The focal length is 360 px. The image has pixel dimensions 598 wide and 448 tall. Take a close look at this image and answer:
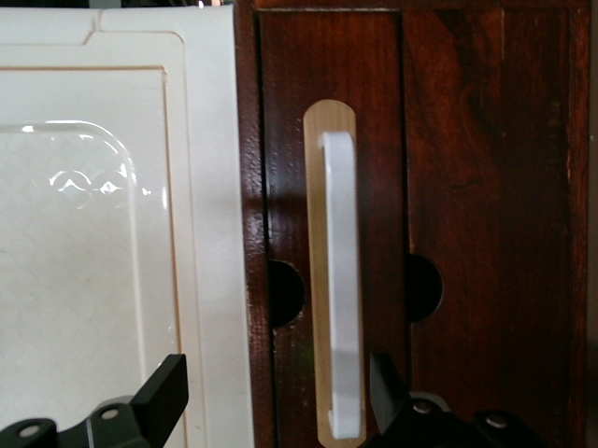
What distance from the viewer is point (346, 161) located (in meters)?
0.17

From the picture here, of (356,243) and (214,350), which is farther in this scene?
(214,350)

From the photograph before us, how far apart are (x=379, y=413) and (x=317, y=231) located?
0.10 metres

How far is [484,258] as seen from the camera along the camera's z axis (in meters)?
0.21

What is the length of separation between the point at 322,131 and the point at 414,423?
0.15m

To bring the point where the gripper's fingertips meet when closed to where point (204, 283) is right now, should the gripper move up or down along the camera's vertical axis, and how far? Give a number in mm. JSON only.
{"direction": "up", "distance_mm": 21}

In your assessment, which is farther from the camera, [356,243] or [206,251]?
[206,251]

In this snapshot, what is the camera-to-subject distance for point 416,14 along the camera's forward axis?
194 millimetres

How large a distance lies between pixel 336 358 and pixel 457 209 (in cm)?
10.6

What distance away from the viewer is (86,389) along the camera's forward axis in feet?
0.70

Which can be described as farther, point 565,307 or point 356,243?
point 565,307

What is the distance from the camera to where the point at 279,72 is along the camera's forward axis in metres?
0.20

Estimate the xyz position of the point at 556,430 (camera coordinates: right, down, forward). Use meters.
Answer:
(0.155, 0.123, 0.221)

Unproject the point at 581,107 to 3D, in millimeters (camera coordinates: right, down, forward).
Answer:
(157, -68, 202)

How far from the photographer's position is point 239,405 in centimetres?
21.6

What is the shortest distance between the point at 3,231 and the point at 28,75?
3.41 inches

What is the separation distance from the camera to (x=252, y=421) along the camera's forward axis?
21.7cm

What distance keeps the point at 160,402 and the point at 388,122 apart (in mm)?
171

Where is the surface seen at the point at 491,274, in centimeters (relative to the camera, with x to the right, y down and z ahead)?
(10.9, 2.7, 20.9)

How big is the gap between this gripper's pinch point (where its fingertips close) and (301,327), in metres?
0.05

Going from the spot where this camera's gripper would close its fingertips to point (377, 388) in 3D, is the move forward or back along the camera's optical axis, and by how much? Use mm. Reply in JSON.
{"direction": "back", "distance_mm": 28}

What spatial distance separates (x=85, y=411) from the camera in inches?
8.47

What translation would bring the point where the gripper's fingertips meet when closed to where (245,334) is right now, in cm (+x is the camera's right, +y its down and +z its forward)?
(-2.1, 0.9, 4.8)

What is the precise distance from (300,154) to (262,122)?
28 millimetres

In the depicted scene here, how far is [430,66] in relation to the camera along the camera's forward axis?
0.20 metres
